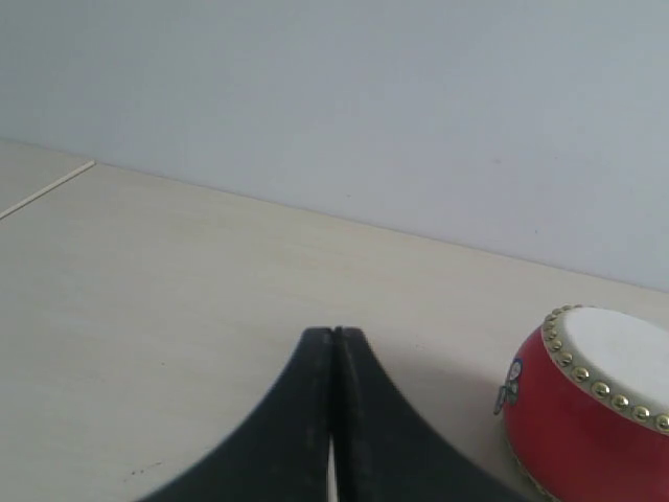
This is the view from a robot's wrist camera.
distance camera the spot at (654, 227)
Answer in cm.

65.3 centimetres

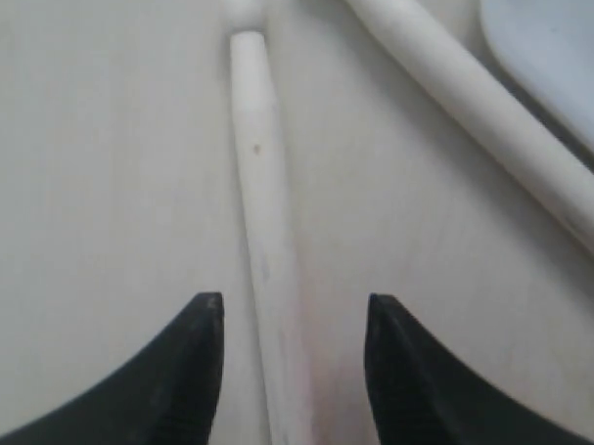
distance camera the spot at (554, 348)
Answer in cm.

13.9 centimetres

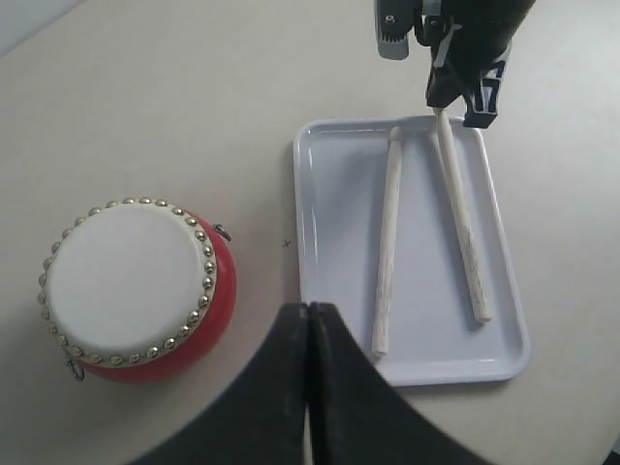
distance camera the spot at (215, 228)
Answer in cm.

40.6 centimetres

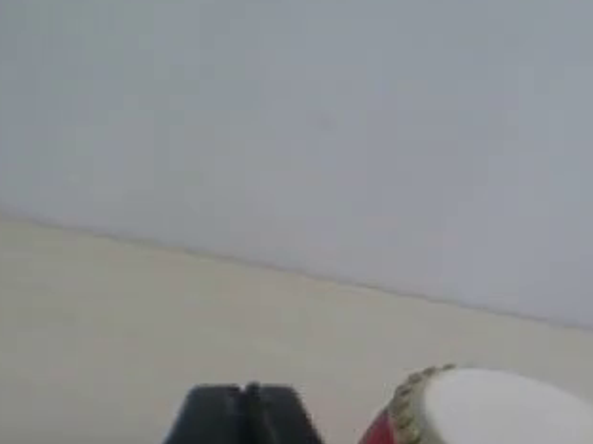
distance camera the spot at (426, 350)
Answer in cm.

66.5 centimetres

